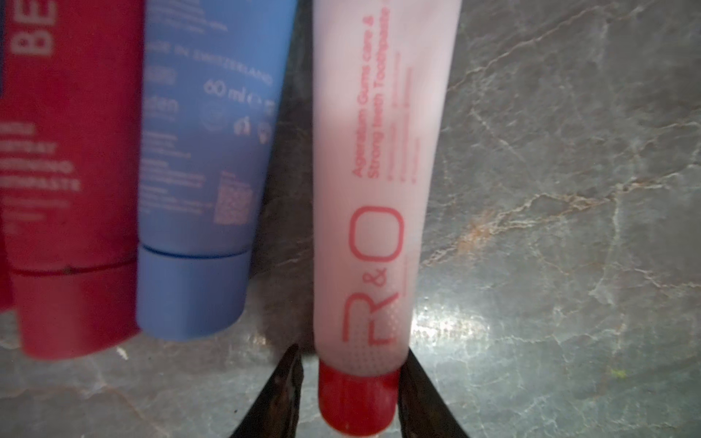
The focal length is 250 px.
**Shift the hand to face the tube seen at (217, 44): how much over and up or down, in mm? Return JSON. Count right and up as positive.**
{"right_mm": -32, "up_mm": 96}

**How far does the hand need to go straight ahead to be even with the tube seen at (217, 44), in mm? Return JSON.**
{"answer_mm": 9}

